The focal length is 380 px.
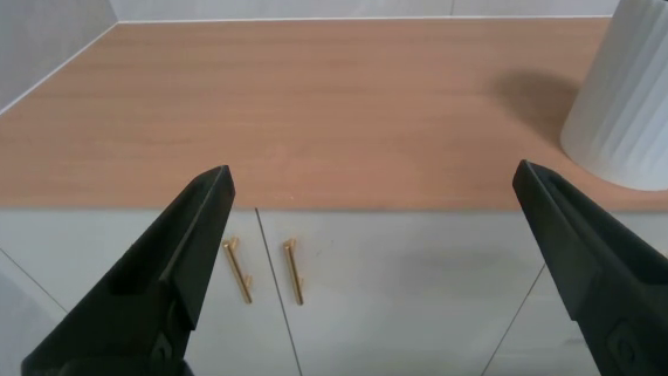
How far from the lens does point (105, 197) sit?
1.526 ft

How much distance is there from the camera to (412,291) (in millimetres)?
609

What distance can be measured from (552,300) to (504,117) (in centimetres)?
32.3

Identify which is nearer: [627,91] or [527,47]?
[627,91]

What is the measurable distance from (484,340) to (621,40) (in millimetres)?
590

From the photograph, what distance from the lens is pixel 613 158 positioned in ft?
1.423

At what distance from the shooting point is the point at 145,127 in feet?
1.879

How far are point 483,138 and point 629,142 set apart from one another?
0.170m

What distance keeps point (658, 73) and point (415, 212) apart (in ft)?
0.935

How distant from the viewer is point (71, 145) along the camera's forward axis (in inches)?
21.45

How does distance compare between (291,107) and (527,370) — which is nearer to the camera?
(291,107)

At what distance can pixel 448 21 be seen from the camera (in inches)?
34.67

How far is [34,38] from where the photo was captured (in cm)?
69.0

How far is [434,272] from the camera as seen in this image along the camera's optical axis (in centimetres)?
56.8

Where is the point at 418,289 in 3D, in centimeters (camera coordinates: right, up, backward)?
(13.7, -16.5, -60.8)

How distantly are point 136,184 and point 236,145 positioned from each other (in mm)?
134

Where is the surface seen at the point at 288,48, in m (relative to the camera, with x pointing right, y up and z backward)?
(-0.092, 0.282, -0.775)

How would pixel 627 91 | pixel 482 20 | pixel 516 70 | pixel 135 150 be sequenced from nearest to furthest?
pixel 627 91 < pixel 135 150 < pixel 516 70 < pixel 482 20

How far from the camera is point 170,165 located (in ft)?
1.647

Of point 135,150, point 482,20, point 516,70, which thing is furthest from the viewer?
point 482,20

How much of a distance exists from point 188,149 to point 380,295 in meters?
0.373

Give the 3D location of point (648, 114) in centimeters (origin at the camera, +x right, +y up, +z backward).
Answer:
(33.5, 7.8, -38.7)

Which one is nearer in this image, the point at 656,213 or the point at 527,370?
the point at 656,213
